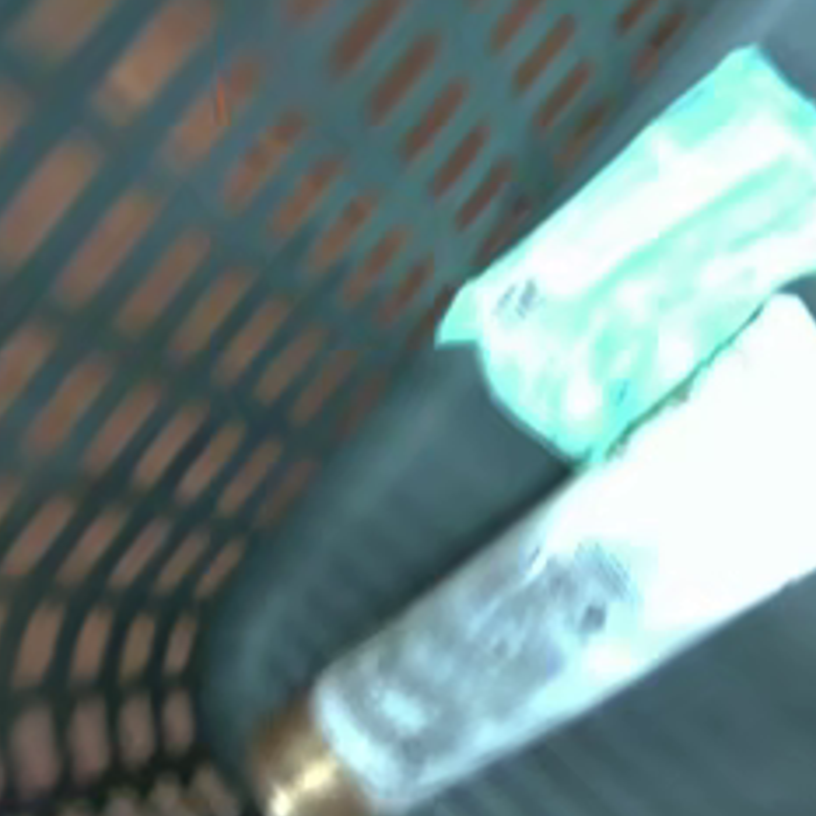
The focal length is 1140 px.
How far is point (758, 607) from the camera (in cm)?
35.3
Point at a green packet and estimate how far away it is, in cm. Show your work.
Position in the image: (740, 201)
Edges: (596, 176), (735, 334)
Size in the image = √((735 - 596)² + (334 - 176)²) = 210 px
Physical size ≈ 6.5 cm
Distance from the camera = focal length · physical size / size in the image = 1140 · 6.5 / 210 = 35.3 cm
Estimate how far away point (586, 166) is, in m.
0.36
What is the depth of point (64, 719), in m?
0.32
